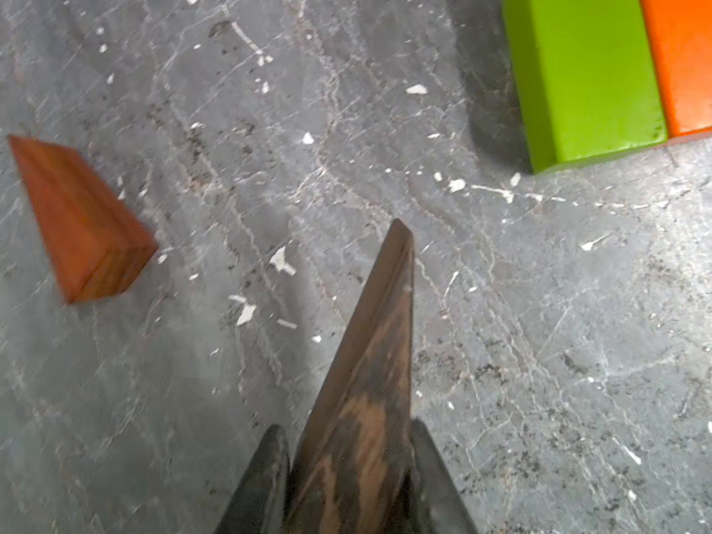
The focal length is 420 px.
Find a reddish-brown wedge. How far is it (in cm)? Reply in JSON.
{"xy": [78, 220], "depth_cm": 14.7}
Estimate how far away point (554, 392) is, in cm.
14.4
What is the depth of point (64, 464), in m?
0.177
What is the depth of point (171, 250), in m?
0.171
